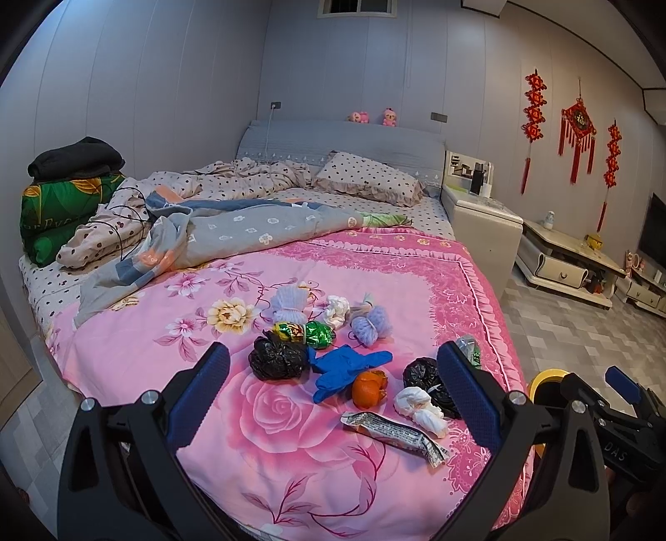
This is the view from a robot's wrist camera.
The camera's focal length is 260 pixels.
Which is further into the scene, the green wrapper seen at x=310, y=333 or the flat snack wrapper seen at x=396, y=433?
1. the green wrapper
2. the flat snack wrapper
1.
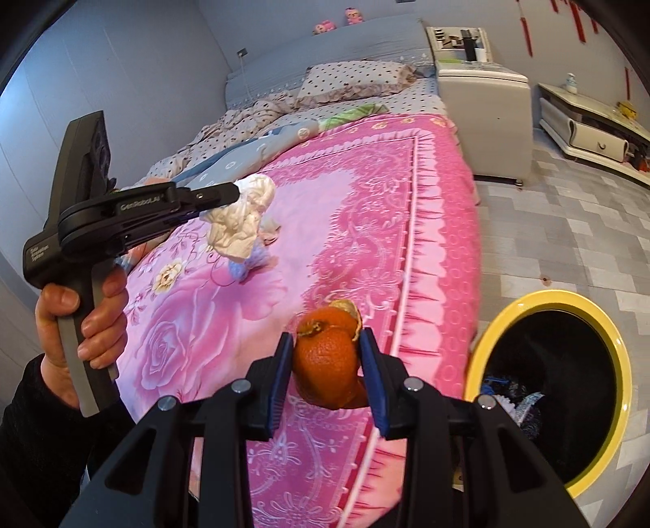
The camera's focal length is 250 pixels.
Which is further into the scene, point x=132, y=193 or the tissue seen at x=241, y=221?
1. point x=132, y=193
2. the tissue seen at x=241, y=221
2.
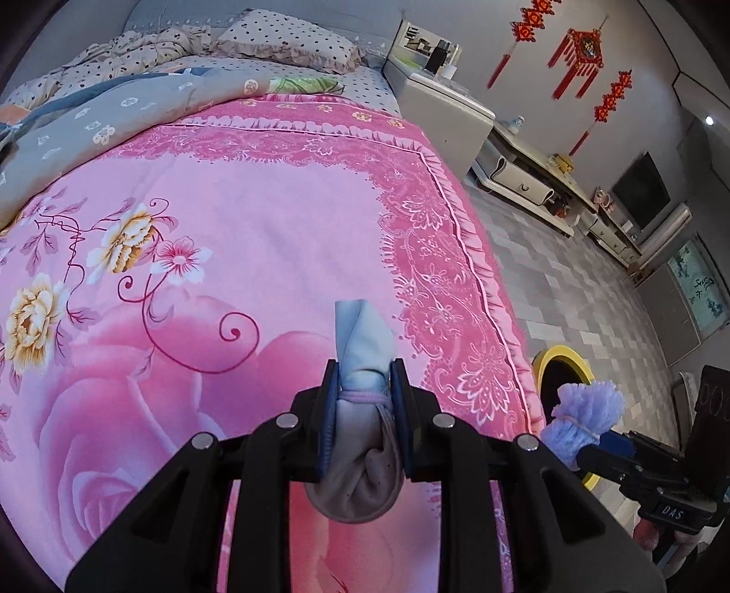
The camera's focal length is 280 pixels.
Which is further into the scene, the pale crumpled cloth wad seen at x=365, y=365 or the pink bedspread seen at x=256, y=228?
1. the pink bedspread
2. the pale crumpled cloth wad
1.
